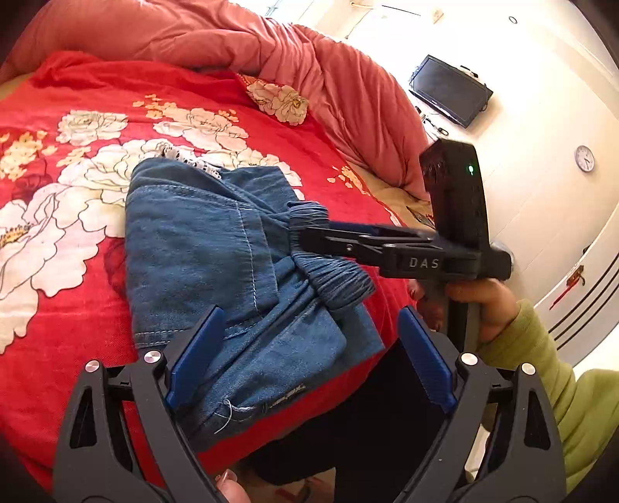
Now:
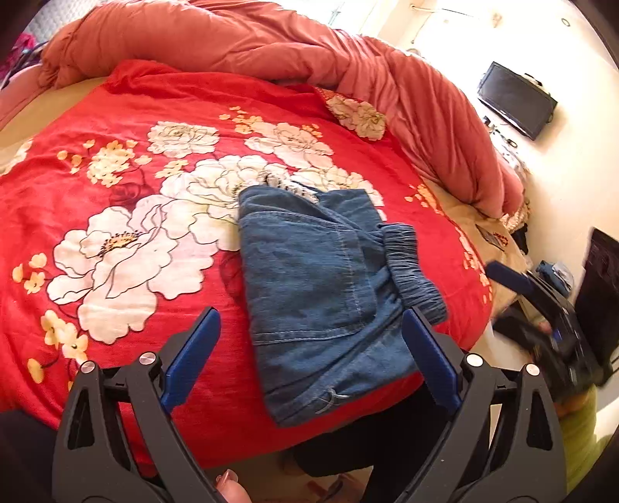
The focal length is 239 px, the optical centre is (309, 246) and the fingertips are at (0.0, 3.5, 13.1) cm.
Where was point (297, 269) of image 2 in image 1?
[184, 251]
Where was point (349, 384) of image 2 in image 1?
[250, 391]
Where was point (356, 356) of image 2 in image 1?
[257, 355]
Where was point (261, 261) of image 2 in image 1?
[143, 241]
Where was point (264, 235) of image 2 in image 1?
[148, 211]
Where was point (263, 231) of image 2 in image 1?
[149, 206]
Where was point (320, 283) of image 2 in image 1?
[212, 269]
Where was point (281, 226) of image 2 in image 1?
[170, 201]
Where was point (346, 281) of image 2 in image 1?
[244, 267]
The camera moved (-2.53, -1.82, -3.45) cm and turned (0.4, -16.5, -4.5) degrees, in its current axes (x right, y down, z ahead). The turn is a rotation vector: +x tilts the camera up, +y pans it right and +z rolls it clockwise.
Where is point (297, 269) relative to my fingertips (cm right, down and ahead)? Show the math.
Same point in image 1: (184, 251)
Lens distortion: too large to triangulate
Estimated depth ≈ 16.3 cm
Right of the camera = (x − centre x) × depth ÷ focal length = (297 − 309) × 16.3 ÷ 239 = -0.8 cm
Down from the camera = (y − centre y) × depth ÷ focal length = (269 − 246) × 16.3 ÷ 239 = 1.6 cm
From the fingertips = (right, down, depth) − fingertips = (-0.8, 1.6, 16.3) − (0.0, 3.5, 13.1) = (-0.8, -1.9, 3.2) cm
Between the fingers? no
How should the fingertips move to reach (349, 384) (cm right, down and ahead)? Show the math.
Same point in image 1: (250, 391)
Lens distortion: too large to triangulate
Estimated depth ≈ 12.6 cm
Right of the camera ≈ 2.5 cm
Down from the camera ≈ 8.3 cm
From the fingertips = (right, down, depth) − fingertips = (2.5, 8.3, 12.6) − (0.0, 3.5, 13.1) = (2.5, 4.8, -0.5) cm
Between the fingers? no
